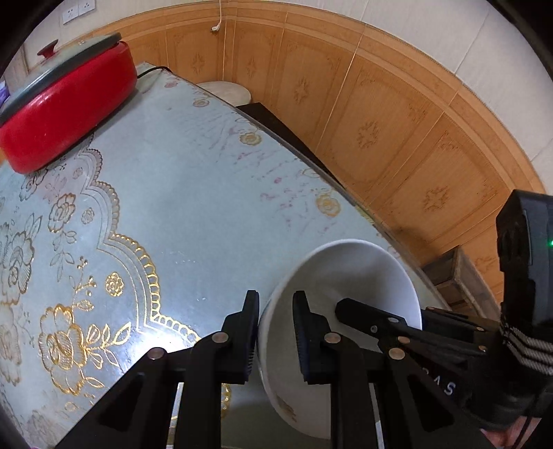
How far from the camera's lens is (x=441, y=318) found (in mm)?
111

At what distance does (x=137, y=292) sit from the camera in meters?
0.148

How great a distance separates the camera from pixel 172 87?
11.33 inches

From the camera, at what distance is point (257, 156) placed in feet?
0.753

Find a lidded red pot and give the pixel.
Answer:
(69, 114)

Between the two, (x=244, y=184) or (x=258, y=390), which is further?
(x=244, y=184)

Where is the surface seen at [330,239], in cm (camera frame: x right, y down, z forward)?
(5.3, -0.1, 19.9)

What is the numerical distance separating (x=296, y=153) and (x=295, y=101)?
36.04 inches

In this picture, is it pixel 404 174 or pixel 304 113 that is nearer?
pixel 404 174

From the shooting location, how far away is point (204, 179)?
0.205m

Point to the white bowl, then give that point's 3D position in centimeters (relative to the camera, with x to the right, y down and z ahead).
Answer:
(349, 276), at (5.3, 2.5, 14.2)

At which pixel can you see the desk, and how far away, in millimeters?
(194,193), 196 millimeters

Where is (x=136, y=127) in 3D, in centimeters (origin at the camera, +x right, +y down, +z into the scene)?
(-20.3, -16.7, 23.0)

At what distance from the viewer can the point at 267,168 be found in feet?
0.733

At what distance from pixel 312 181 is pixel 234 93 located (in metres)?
1.190

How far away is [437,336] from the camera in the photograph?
0.079 metres

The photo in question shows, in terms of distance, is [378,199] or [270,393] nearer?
[270,393]

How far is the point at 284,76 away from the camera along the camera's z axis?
2.770ft

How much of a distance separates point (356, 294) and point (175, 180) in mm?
203

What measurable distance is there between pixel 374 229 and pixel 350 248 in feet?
0.355
